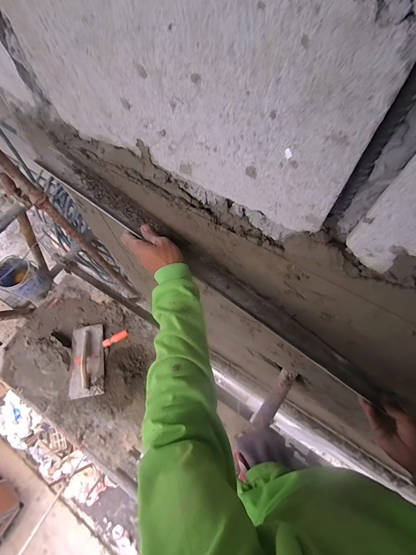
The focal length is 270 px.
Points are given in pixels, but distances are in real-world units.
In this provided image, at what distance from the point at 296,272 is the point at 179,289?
0.163 meters

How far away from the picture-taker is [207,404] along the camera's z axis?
33.9cm

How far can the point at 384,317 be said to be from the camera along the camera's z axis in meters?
0.316

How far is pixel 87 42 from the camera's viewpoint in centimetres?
25.3

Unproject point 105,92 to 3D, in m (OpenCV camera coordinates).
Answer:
(-0.114, -0.205, 0.296)

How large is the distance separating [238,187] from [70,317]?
4.343ft

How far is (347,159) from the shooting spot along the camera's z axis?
205mm

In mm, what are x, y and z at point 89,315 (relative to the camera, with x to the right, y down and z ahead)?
(-606, 196, 1368)

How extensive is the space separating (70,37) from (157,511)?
0.450 meters

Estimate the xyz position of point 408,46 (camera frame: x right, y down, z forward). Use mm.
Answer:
(106, -122, 140)

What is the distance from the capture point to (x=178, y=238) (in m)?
0.454

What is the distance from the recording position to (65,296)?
1418 millimetres

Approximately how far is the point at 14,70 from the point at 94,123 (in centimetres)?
13.8

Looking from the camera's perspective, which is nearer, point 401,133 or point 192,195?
point 401,133

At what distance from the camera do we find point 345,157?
8.07 inches

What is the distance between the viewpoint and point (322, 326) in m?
0.441

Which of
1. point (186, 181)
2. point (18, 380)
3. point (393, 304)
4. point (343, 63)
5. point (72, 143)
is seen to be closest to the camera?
point (343, 63)

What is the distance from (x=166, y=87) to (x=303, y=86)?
0.425 ft

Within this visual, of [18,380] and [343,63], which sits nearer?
[343,63]

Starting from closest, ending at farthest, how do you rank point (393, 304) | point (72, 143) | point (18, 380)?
point (393, 304) < point (72, 143) < point (18, 380)

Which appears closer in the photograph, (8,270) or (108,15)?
(108,15)

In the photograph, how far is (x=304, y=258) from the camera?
31.2 cm

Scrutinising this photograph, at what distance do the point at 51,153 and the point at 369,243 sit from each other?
475 mm
